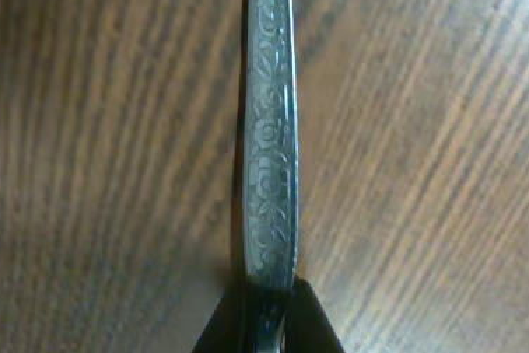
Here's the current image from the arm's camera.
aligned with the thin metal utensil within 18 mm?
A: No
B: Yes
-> A
